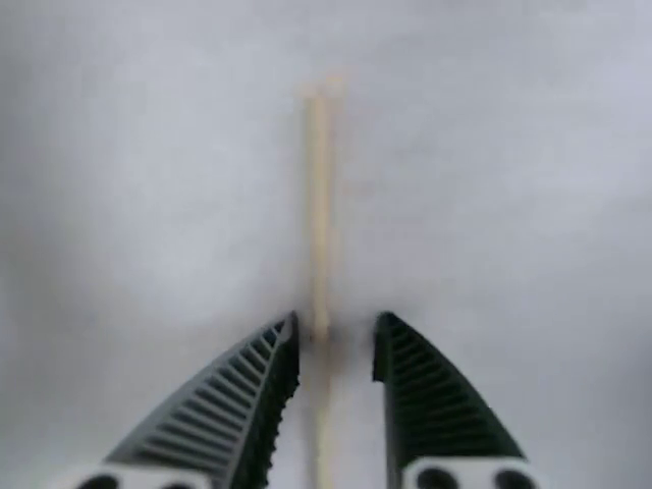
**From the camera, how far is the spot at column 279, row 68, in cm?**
The camera is 10.4 cm from the spot at column 279, row 68.

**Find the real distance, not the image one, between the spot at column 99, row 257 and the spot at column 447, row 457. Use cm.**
Close to 10.1 cm.

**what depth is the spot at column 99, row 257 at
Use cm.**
I'd estimate 12.7 cm.

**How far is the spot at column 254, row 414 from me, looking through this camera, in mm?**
Its depth is about 93 mm.

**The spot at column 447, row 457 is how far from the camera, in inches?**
Roughly 3.2 in from the viewpoint.

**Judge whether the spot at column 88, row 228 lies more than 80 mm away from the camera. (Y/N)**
Y

